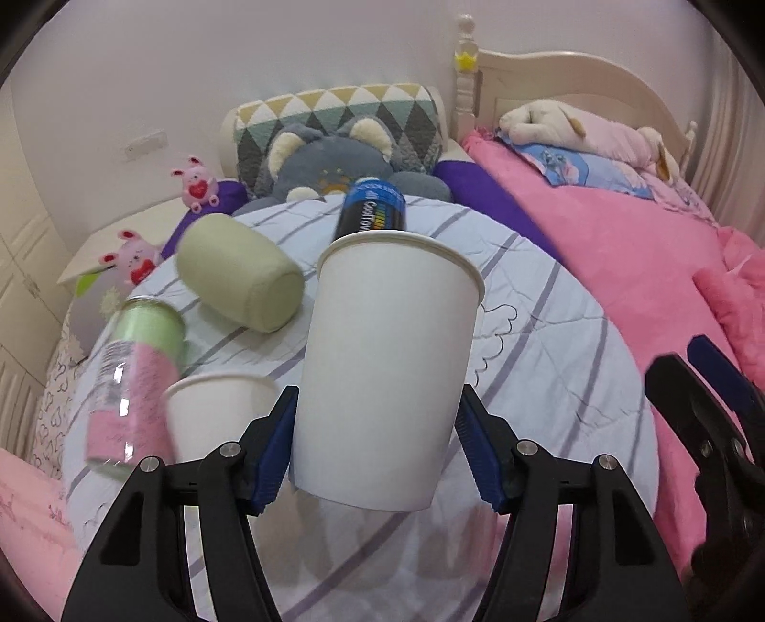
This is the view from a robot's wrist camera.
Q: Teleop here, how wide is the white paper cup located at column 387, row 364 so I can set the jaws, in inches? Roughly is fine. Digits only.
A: 2
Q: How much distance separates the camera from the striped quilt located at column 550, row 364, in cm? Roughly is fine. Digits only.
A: 19
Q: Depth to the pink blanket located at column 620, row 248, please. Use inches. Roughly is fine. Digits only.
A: 20
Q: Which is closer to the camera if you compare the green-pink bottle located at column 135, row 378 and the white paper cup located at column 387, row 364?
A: white paper cup
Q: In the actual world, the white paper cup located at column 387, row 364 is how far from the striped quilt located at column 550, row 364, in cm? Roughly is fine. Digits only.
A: 17
